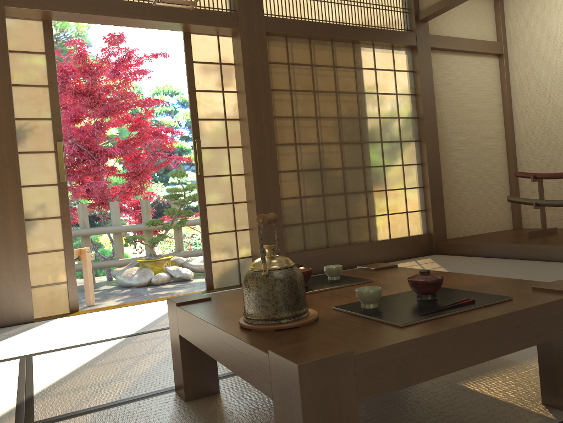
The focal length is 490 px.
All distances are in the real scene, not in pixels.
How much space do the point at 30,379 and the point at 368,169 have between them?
3.63 meters

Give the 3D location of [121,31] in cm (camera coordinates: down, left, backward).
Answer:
(-369, 329, -1003)

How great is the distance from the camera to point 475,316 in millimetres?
1195

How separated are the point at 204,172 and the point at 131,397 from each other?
267 cm

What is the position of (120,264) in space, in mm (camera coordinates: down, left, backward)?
(677, 2079, -6282)

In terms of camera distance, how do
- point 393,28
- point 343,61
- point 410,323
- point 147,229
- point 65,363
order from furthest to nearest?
point 147,229 > point 393,28 > point 343,61 > point 65,363 > point 410,323

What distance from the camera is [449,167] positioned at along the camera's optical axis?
544cm

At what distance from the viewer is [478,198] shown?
564 cm

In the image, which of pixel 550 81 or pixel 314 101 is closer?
pixel 314 101

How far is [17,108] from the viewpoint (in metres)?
3.61

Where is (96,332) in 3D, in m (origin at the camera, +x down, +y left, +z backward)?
(0.72, 1.11, -2.92)

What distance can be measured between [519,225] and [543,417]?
497 centimetres

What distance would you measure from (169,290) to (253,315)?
13.0ft

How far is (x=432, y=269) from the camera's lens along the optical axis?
4164mm

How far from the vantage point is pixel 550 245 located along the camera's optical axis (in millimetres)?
4062

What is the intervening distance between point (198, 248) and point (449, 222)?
20.7 ft

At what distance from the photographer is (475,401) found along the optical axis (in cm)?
151

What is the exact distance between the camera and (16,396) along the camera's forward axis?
1920mm

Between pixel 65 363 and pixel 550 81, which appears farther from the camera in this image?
pixel 550 81

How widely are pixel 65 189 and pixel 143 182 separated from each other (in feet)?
12.9

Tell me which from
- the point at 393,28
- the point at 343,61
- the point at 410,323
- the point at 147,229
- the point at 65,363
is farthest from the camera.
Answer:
the point at 147,229

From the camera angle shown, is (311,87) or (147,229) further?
(147,229)

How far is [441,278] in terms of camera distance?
1.38m
